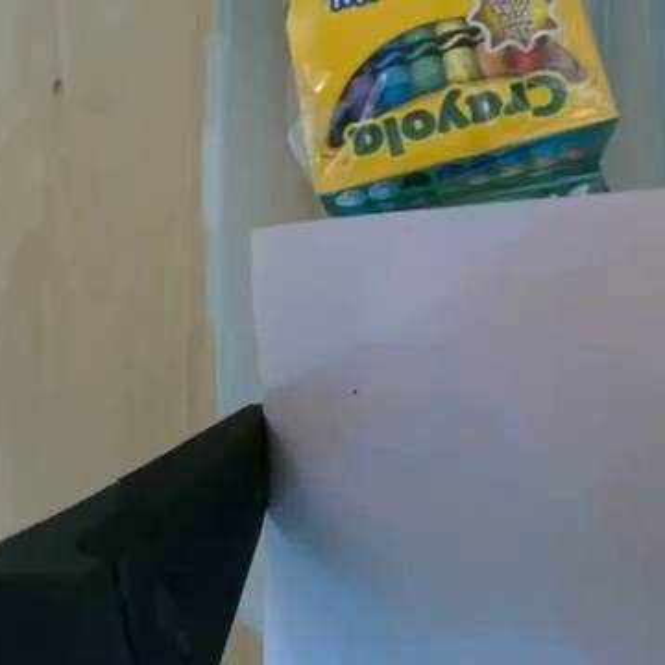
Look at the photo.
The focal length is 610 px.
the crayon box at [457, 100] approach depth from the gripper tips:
2.1 in.
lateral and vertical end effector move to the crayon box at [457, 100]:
0.1 in to the right, then 2.2 in up.
